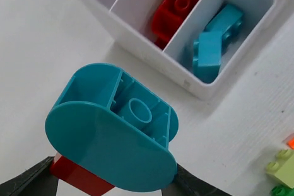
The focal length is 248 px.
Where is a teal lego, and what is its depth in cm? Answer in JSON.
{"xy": [116, 138], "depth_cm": 10.1}
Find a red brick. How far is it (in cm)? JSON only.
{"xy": [176, 9], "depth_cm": 23.2}
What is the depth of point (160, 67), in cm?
26.1
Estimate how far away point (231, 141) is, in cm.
26.8
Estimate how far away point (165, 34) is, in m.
0.249
